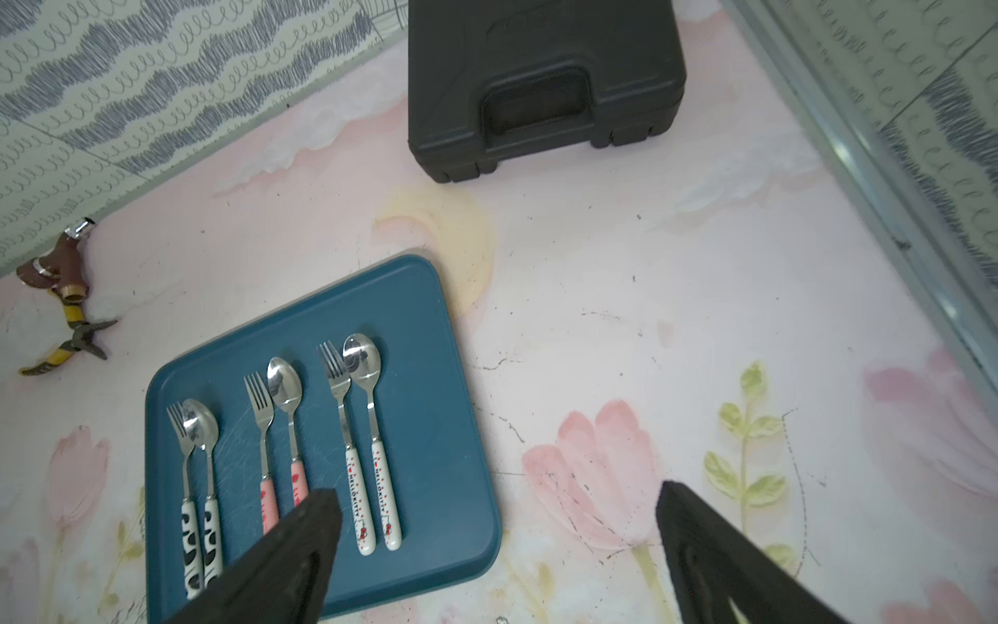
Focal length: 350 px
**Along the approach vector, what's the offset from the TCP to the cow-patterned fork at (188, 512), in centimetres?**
16.4 cm or so.

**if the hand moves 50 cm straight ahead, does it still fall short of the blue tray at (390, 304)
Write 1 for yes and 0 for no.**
0

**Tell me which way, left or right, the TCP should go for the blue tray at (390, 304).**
That's left.

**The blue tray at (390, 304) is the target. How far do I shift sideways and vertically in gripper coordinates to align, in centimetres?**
Shift 10.8 cm to the left and 6.8 cm down.

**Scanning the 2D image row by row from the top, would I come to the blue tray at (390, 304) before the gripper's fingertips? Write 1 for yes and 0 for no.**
1.

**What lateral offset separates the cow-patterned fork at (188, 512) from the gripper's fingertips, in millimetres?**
309 mm to the left or so.

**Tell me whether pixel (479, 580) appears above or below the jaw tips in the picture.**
Pixel (479, 580) appears below the jaw tips in the picture.

